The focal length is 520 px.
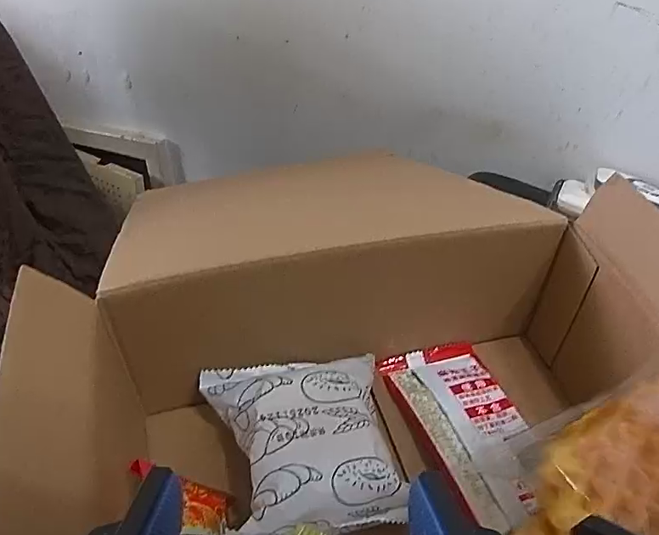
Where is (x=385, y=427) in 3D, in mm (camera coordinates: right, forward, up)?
(29, 249, -78)

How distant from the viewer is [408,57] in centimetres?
47.2

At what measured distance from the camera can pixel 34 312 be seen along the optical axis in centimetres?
15.6

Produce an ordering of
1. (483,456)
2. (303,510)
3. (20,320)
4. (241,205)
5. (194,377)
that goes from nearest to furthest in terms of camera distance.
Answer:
(20,320)
(303,510)
(483,456)
(194,377)
(241,205)

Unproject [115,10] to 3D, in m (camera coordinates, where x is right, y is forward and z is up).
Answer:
(-0.278, 0.605, 0.360)

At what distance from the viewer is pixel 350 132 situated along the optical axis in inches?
21.92

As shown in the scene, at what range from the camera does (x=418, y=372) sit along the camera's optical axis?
265mm

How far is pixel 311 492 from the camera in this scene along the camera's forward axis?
0.18 m

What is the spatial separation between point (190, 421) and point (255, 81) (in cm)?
44.5

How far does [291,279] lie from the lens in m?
0.22

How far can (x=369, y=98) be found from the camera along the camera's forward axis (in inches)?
20.48

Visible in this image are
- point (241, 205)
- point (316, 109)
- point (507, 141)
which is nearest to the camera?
point (241, 205)

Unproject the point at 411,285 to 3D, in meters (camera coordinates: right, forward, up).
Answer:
(0.038, 0.239, -0.008)

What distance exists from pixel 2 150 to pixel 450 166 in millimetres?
529

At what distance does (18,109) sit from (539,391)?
0.64m

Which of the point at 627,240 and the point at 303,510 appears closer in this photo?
the point at 303,510

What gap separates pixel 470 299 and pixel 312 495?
0.13 metres

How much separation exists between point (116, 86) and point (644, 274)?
0.71 meters

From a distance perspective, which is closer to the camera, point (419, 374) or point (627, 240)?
point (627, 240)

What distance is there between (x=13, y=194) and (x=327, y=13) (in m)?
0.42

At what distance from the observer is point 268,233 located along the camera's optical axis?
0.24 m

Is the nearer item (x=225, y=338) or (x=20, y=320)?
(x=20, y=320)

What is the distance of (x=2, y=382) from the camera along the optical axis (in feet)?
0.42
